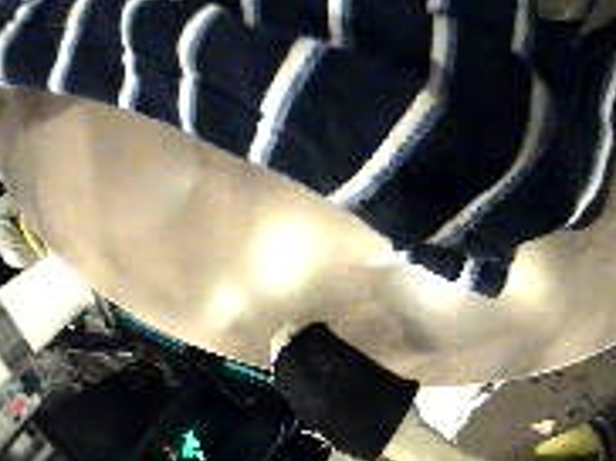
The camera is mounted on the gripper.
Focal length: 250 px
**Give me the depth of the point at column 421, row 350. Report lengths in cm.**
About 11.0 centimetres.

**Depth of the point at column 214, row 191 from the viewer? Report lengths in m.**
Around 0.103 metres.

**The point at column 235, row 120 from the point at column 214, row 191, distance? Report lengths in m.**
My estimate is 0.042 metres.

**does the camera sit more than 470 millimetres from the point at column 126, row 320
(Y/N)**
N.

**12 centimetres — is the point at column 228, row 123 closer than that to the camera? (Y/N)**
Y.

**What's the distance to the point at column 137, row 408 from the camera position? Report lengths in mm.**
It's about 251 millimetres away.

